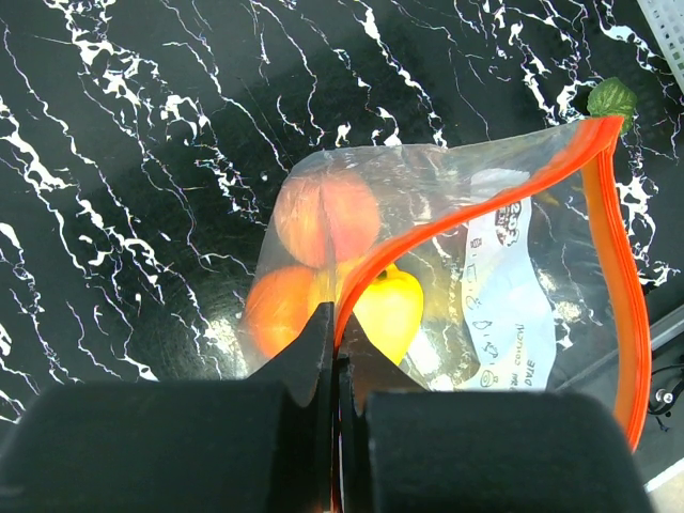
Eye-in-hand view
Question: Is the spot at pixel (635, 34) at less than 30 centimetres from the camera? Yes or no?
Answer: no

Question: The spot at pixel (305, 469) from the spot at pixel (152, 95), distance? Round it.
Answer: 39 centimetres

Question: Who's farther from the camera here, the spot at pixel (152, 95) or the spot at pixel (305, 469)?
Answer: the spot at pixel (152, 95)

